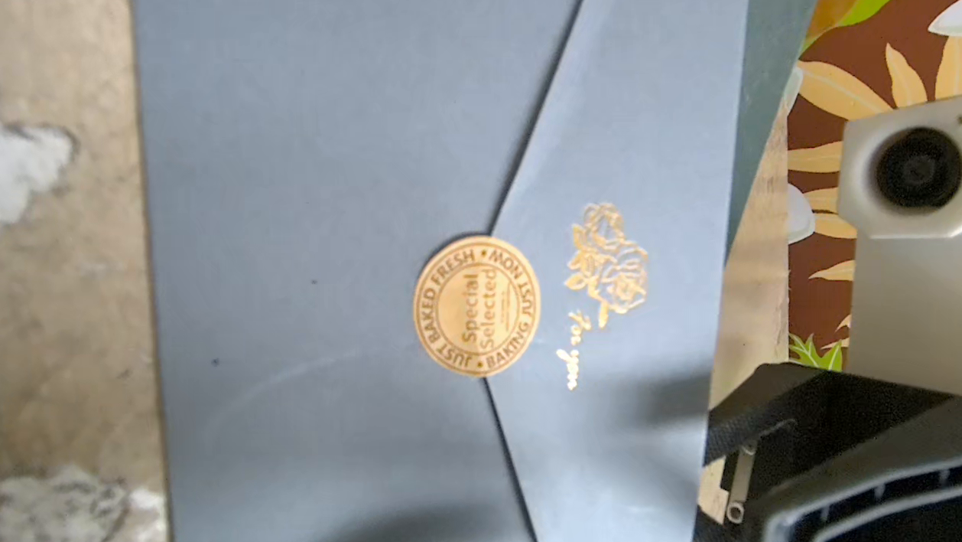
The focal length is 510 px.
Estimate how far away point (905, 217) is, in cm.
13.8
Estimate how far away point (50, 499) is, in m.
0.063
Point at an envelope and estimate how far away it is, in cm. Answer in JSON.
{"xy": [440, 57], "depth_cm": 9.2}
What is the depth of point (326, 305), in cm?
8.7
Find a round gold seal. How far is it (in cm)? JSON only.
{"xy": [476, 299], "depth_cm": 10.3}
